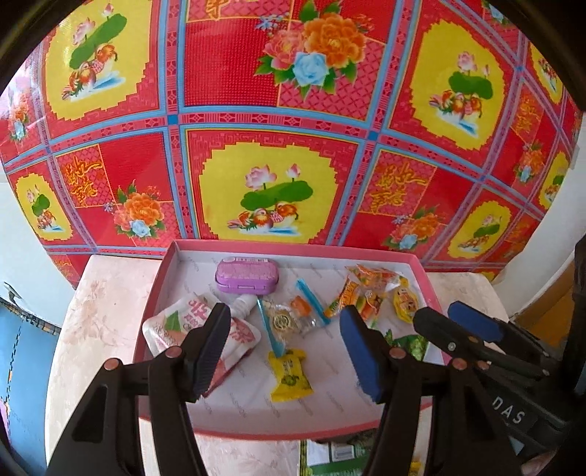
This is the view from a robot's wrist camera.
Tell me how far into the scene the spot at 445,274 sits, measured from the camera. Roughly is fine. around 27 centimetres
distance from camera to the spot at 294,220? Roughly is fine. around 21 centimetres
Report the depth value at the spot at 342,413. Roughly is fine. around 15 centimetres
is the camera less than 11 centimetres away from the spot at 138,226 no
